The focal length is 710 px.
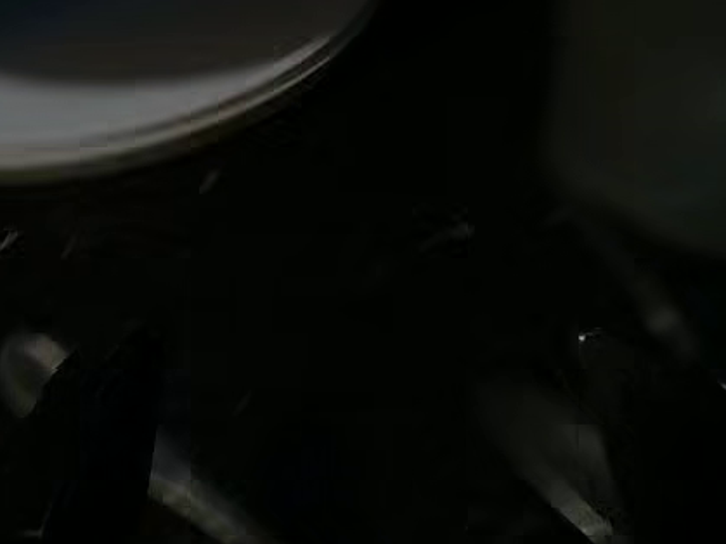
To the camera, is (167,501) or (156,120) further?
(156,120)

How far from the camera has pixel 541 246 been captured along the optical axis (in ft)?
0.569

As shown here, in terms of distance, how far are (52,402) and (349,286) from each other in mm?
95

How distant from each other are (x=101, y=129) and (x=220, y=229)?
0.054m

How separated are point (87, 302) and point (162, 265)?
0.020 m

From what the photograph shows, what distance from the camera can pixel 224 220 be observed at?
7.26 inches

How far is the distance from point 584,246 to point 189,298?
0.312 ft

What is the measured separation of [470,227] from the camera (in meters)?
0.178

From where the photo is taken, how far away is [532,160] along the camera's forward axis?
0.632ft

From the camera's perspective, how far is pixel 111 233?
0.183m

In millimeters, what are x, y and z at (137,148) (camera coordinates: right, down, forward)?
(-66, -36, 200)

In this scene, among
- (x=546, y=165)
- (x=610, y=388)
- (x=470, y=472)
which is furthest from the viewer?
(x=546, y=165)

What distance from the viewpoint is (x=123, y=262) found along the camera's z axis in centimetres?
17.6

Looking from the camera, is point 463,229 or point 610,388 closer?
point 610,388

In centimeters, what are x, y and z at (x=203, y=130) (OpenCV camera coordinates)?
(-4.7, -4.2, 20.5)

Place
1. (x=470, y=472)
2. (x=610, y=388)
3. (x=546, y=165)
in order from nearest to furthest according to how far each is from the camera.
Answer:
(x=610, y=388) → (x=470, y=472) → (x=546, y=165)

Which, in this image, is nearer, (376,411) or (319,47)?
(376,411)

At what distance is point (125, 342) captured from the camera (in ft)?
0.352

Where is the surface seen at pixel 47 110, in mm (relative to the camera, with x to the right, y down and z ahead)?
(-96, -49, 206)

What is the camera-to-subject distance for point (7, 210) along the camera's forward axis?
19.0 cm

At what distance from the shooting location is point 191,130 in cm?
20.3

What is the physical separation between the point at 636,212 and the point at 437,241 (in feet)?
0.166
